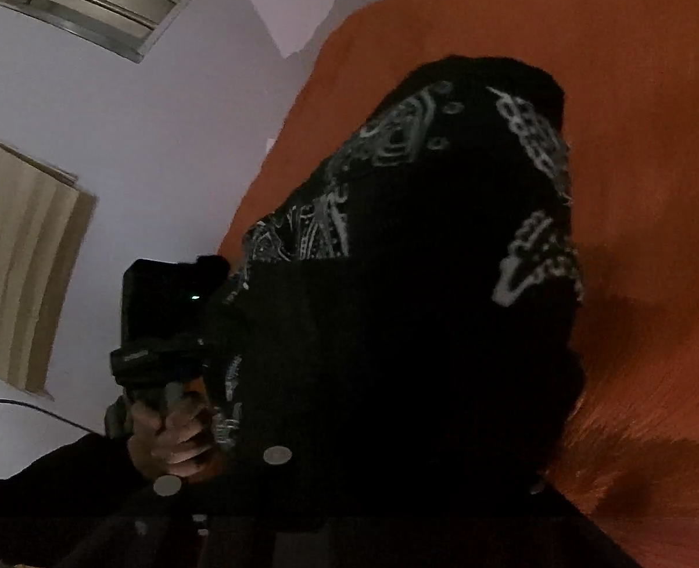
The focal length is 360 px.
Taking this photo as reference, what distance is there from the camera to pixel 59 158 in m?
0.58

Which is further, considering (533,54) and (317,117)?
(317,117)

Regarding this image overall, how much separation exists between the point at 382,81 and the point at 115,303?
30.42 inches

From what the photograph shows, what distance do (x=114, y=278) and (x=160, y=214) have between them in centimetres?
19.7

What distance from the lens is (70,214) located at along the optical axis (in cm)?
60.3

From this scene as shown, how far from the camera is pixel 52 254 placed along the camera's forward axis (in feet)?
1.97

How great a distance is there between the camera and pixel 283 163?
0.61 meters

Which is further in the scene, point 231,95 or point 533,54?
point 231,95

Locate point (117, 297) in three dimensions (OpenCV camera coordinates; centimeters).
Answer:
(-57.4, 3.2, 74.9)

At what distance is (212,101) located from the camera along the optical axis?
0.70m

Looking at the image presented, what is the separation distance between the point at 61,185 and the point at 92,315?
1.098ft

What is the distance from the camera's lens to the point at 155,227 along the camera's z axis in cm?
74.7

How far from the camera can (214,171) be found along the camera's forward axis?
75.9cm

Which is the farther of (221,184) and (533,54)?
(221,184)

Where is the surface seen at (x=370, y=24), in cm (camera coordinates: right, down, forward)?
(4.1, -48.5, 53.9)

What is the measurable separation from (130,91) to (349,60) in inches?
19.81

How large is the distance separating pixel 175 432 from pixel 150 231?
2.024 feet

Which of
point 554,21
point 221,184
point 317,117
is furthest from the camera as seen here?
point 221,184

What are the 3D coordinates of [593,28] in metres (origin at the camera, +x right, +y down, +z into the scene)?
(0.180, -0.188, 0.164)

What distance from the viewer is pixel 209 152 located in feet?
2.42

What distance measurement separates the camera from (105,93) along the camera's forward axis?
1.938ft

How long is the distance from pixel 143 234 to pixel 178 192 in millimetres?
130

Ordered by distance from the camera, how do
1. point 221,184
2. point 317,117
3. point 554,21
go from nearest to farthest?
point 554,21 < point 317,117 < point 221,184
